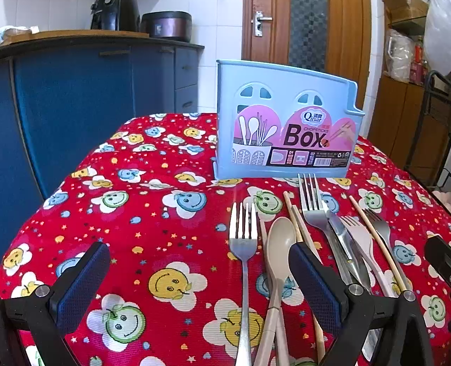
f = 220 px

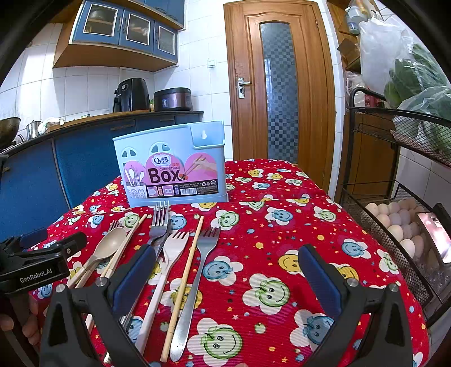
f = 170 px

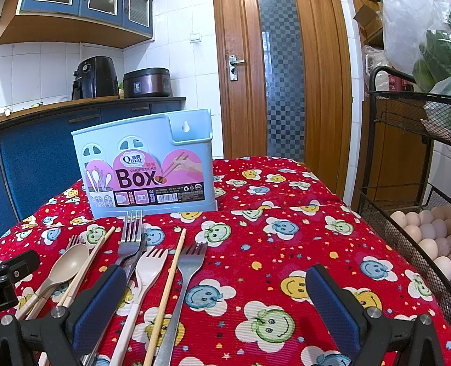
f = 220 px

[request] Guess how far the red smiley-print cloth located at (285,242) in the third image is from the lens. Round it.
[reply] 8 inches
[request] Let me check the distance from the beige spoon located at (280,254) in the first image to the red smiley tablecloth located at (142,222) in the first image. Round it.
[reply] 5 inches
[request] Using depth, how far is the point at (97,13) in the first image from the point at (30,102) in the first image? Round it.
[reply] 27 inches
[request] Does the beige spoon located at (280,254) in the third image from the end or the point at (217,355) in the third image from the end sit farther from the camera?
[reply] The beige spoon located at (280,254) in the third image from the end
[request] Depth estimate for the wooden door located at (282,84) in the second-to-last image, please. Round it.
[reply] 44 inches
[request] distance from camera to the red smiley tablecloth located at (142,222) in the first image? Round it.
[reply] 7 inches
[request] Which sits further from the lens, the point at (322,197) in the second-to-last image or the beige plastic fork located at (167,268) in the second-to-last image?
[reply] The point at (322,197) in the second-to-last image
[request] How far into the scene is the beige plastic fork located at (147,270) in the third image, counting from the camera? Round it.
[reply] 7 inches
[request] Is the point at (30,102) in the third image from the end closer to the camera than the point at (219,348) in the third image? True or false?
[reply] False
